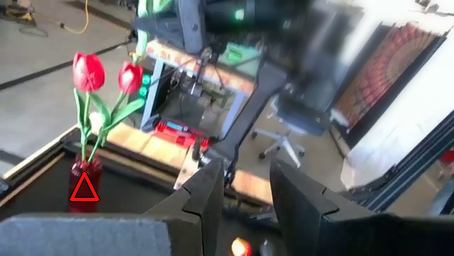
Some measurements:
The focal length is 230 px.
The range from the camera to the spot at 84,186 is 41.6 cm.
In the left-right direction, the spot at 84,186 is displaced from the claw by 27.5 cm left.
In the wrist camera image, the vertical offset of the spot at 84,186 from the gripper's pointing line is 18.3 cm down.
